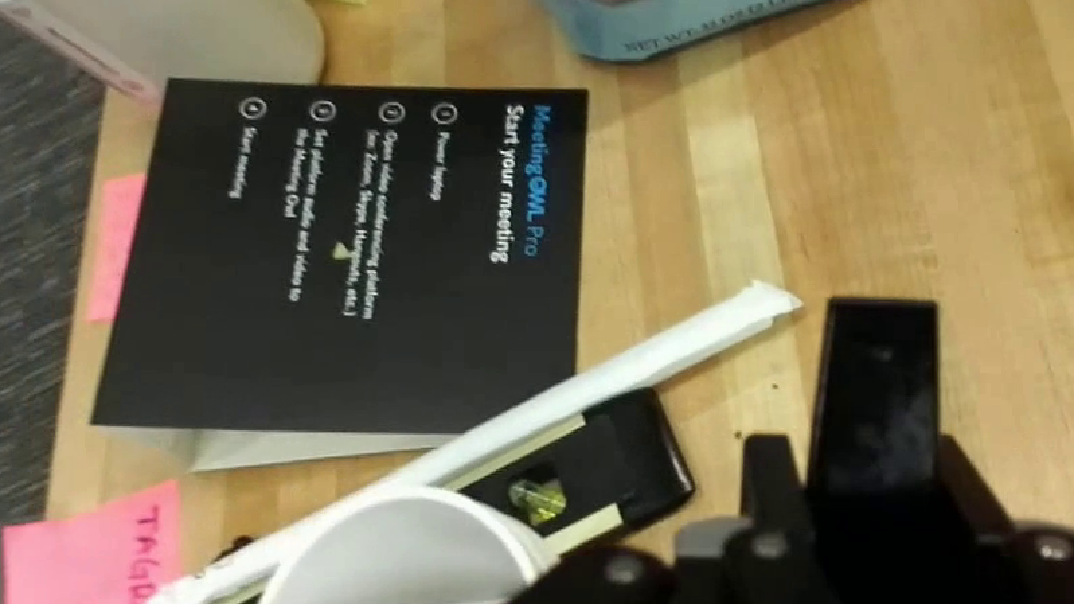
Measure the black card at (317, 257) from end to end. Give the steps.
Actual size ≈ 17.2 cm
Edge pixels: (132, 253), (578, 265)
Apparent size = √((578 − 132)² + (265 − 253)²) = 446 px
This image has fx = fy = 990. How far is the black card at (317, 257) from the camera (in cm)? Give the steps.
Distance = focal length × actual size / apparent size = 990 × 17.2 / 446 = 38.2 cm
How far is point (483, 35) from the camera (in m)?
0.450
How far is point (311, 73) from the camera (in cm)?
46.4
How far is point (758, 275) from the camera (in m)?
0.360
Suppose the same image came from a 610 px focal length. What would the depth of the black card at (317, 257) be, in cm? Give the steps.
Distance = focal length × actual size / apparent size = 610 × 17.2 / 446 = 23.5 cm
